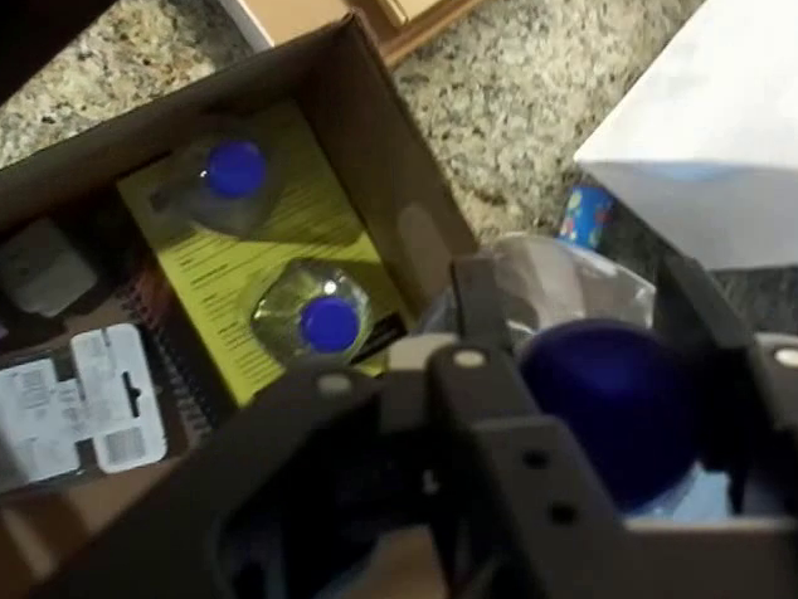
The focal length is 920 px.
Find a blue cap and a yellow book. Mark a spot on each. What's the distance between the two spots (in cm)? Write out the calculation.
Blue cap: at (236, 164), depth ≈ 47.0 cm
Yellow book: at (218, 267), depth ≈ 64.1 cm
Offset across the image ≈ 7.4 cm
Depth offset = 64.1 - 47.0 = 17.1 cm
Distance = √(offset across the image² + depth offset²) = √(7.4² + 17.1²) = 18.6 cm
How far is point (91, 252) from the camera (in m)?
0.636
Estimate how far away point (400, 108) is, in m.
0.467
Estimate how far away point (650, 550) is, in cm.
9.4
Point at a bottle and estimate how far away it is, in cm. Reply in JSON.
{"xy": [314, 308], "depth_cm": 47.9}
